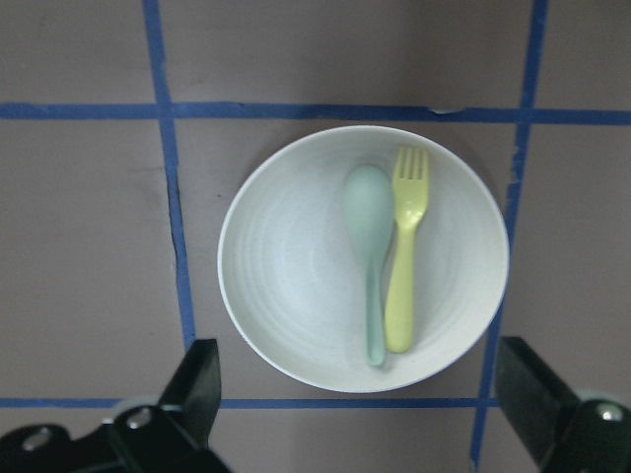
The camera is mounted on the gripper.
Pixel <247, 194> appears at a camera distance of 29.4 cm.
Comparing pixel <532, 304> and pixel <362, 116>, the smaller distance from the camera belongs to pixel <362, 116>.
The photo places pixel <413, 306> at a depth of 35.4 cm.
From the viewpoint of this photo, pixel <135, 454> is 8.6 cm away.
